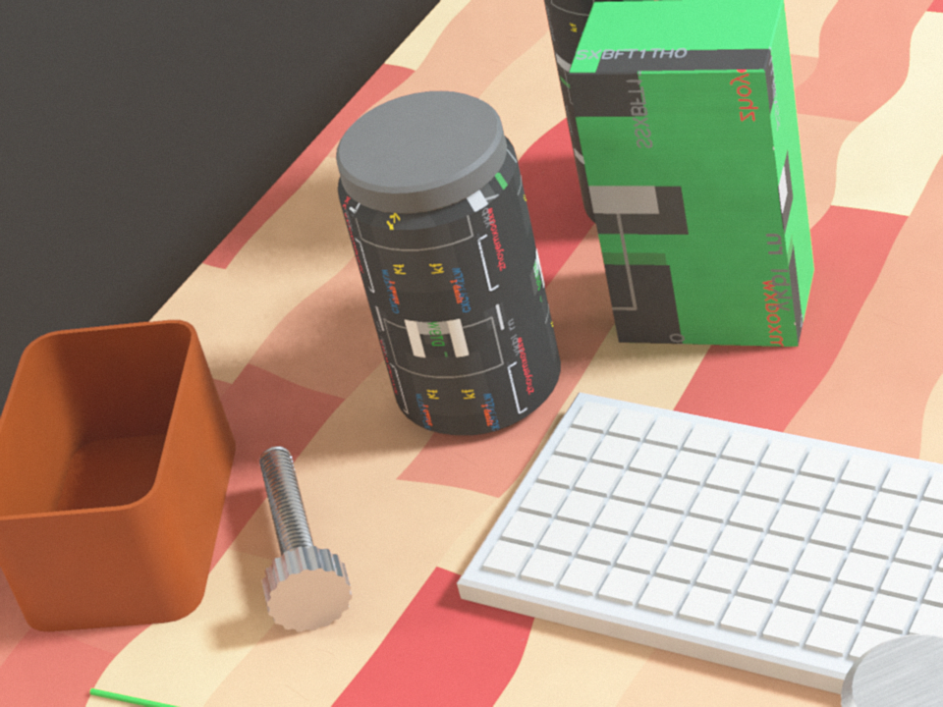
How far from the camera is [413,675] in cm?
96.3

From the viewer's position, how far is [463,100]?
3.339 ft

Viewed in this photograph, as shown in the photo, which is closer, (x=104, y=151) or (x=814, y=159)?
(x=814, y=159)

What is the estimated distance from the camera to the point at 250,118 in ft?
5.87

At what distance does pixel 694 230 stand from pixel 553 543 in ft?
0.56

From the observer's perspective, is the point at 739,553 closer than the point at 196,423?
Yes

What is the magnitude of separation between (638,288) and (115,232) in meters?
0.69

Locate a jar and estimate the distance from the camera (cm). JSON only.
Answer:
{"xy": [448, 261], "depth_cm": 99.6}

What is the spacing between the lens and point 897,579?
0.93 m

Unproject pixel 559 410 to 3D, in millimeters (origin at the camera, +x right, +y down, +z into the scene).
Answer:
(43, 28, 1075)

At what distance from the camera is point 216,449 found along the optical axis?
3.496ft

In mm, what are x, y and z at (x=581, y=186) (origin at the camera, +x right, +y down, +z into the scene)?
(58, -89, 1178)

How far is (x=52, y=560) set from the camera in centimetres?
99.3

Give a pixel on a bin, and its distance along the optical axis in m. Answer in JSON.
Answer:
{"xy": [105, 456], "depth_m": 1.108}

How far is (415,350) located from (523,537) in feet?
0.35

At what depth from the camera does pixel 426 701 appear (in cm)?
95.0

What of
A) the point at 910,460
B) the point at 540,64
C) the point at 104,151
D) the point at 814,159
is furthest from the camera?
the point at 104,151

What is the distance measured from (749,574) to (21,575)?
328 mm

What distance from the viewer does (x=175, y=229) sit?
1.73m
